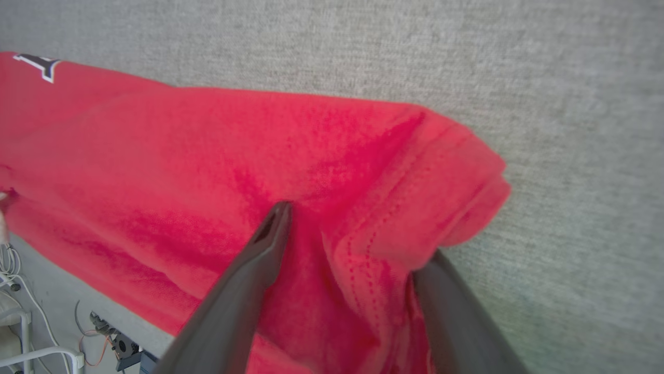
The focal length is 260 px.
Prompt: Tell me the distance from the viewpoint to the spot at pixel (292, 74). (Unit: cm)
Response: 9.7 centimeters

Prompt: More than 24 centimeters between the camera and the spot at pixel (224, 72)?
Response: no

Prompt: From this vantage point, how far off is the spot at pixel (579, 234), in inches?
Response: 2.9 inches

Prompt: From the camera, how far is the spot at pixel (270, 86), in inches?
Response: 4.0 inches

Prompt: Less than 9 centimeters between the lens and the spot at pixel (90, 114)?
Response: no

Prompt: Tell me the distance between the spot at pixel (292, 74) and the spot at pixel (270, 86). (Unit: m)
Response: 0.011 meters

